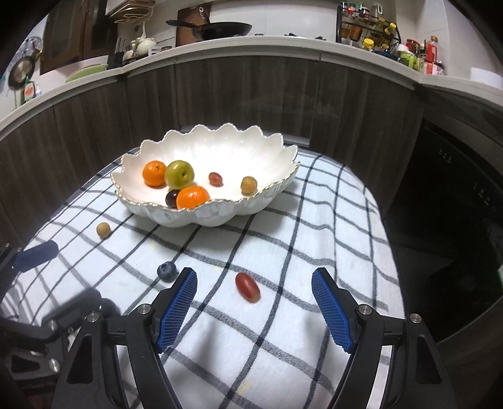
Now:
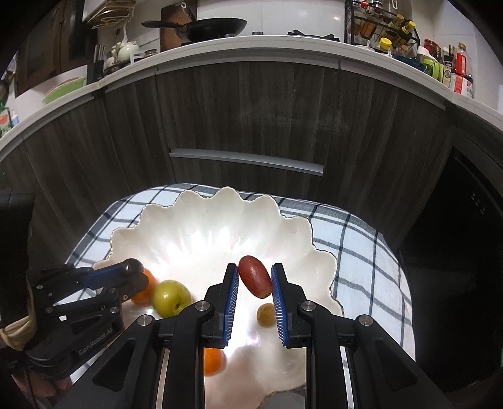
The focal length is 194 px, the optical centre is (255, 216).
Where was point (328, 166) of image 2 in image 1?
[313, 139]
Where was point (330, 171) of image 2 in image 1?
[314, 143]
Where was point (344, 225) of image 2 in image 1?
[315, 159]
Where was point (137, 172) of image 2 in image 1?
hidden
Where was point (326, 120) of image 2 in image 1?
[310, 101]
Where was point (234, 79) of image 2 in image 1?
[238, 68]
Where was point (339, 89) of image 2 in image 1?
[320, 76]
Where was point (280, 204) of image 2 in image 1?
hidden
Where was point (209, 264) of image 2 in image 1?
[209, 170]
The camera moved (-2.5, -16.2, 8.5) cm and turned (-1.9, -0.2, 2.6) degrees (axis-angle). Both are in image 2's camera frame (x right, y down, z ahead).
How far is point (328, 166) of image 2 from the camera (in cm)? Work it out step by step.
Same point in image 1: (313, 139)
Lens distortion: too large to triangulate
Depth ≈ 57.0 cm
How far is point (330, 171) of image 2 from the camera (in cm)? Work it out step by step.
Same point in image 1: (314, 143)
Lens distortion: too large to triangulate
Depth ≈ 57.7 cm
